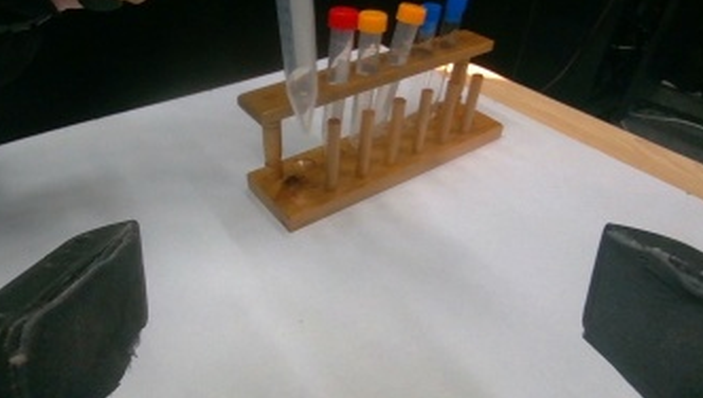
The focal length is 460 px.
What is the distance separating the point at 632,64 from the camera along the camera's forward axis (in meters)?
1.560

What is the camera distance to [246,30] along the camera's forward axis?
1.234m

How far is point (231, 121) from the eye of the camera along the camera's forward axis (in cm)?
46.1

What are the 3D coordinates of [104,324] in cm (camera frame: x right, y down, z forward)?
(-3.9, 2.0, 7.0)

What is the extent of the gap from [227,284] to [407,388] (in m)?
0.131

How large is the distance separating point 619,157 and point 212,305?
1.360ft

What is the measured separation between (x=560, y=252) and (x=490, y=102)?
0.231 meters

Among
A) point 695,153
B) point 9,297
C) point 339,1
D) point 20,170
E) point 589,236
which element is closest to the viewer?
point 9,297

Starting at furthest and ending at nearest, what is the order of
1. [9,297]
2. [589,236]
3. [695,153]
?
1. [695,153]
2. [589,236]
3. [9,297]

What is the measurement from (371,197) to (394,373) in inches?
6.15

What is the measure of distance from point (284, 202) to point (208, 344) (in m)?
0.122

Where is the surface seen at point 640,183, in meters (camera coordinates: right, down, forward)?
(0.245, -0.013, 0.409)

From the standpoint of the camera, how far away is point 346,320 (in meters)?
0.282

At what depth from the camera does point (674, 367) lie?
0.236 feet

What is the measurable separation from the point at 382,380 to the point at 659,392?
193 millimetres

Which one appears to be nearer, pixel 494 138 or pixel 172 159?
pixel 172 159

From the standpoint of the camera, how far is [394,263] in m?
0.321

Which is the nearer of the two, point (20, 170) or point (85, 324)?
point (85, 324)

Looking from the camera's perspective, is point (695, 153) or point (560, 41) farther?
point (695, 153)

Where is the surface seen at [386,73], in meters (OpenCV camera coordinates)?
(0.027, -0.098, 0.365)

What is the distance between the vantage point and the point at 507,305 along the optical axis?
298 mm

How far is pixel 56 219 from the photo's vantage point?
33.9cm

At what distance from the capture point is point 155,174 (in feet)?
1.270
